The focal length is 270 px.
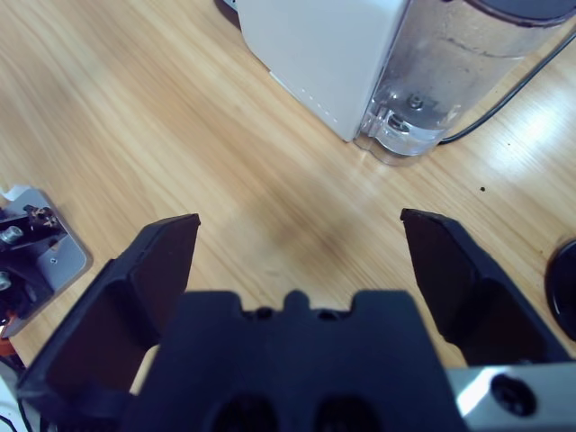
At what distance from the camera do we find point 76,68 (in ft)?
1.00

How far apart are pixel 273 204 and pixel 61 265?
0.21 m

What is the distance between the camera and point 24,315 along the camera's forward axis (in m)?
0.24

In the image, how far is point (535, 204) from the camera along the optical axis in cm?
27.4

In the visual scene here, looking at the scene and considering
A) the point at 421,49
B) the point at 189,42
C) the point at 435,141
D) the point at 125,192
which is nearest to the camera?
the point at 421,49

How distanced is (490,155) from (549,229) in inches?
3.78

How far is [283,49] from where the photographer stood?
0.25m

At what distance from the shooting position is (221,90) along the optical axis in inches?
11.79

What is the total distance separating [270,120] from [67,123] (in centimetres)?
22.4

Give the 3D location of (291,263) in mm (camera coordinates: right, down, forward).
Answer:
(-4, 33, 260)

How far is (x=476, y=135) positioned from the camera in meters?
0.29

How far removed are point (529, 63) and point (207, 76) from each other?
0.38 m

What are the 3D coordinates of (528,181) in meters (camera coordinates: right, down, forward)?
(0.247, -0.051, 0.280)

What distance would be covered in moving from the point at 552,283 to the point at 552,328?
4.3 cm

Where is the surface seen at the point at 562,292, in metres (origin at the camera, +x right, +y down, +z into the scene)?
(0.256, 0.061, 0.249)

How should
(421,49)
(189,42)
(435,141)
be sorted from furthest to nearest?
1. (189,42)
2. (435,141)
3. (421,49)

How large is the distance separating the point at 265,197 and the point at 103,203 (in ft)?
0.54

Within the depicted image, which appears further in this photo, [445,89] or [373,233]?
[373,233]

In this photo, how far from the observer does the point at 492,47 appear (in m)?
0.14

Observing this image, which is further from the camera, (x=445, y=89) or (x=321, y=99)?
(x=321, y=99)

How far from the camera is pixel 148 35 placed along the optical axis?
1.034ft

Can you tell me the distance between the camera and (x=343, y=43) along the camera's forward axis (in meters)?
0.19

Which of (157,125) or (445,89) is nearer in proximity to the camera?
(445,89)
